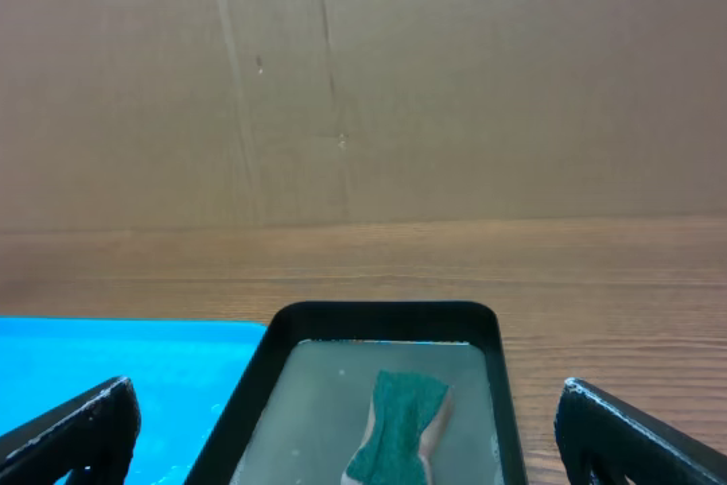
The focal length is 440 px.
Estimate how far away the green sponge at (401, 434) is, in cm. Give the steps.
Actual span ≈ 4.5 cm
Endpoints: (367, 426), (435, 443)
Span in the image = √((435 - 367)² + (443 - 426)²) = 70 px
Depth = focal length · actual span / span in the image = 440 · 4.5 / 70 = 28.3 cm
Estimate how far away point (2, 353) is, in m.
0.454
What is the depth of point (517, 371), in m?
0.346
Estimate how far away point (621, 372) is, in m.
0.330
